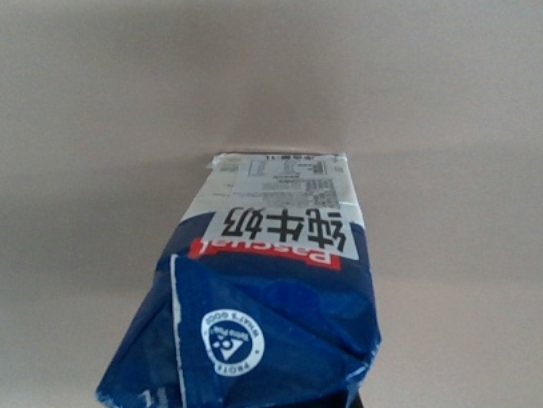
**Tell me the distance from the viewpoint to the surface at column 270, row 340. Answer in a sentence.**
The depth is 131mm.

**Tell me the distance from the camera to the surface at column 35, row 4. Tell me briefly.**
Maybe 264mm.

**Are the camera and the surface at column 504, row 254 separated by more than 450mm?**
nope

**Of the two, the surface at column 118, row 399 and the surface at column 332, row 268, which is closest to the camera? Tell me briefly.**
the surface at column 118, row 399

**Are the camera and the surface at column 306, row 360 less than 200mm apart?**
yep

